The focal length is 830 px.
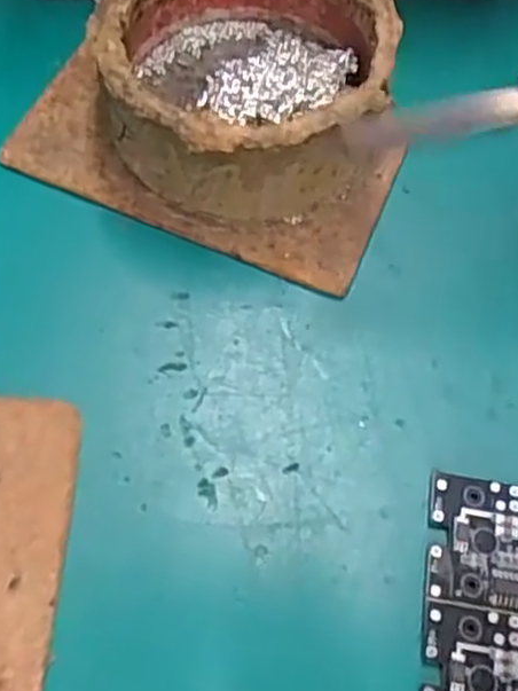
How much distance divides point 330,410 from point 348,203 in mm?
62

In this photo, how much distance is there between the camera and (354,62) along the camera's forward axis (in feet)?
0.817

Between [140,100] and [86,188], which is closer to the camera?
[140,100]

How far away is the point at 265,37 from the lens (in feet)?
0.872

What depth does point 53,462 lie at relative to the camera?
209mm

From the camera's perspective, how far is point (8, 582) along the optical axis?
198 mm

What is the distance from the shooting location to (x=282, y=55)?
0.259m

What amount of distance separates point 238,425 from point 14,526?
5.7 centimetres

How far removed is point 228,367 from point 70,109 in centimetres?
9.7

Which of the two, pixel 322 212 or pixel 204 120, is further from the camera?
pixel 322 212

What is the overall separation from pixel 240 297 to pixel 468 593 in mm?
93

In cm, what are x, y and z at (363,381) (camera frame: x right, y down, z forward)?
(2.8, 0.8, 22.3)

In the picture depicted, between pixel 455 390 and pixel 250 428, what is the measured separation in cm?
5.5

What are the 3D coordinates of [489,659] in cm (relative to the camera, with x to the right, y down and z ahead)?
(5.1, 6.7, 19.5)

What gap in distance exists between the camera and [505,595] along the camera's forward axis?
0.201 m

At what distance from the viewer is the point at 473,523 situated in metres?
0.207

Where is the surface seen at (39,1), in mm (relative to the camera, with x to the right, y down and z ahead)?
(-75, -117, 271)

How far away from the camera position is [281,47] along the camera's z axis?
262mm

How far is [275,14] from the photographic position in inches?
10.41

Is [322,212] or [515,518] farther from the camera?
[322,212]

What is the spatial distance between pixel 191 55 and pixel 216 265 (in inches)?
3.03
